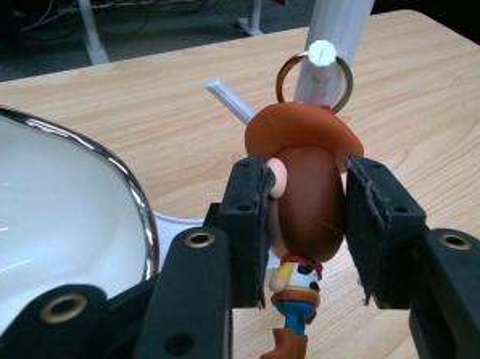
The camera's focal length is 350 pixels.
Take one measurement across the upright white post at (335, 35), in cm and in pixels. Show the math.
Real size ≈ 1.9 cm
Endpoints: (310, 30), (360, 41)
Size in the image = √((360 - 310)² + (41 - 30)²) = 51 px
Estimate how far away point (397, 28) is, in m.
0.50
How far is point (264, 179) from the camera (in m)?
0.09
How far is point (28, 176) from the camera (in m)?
0.16
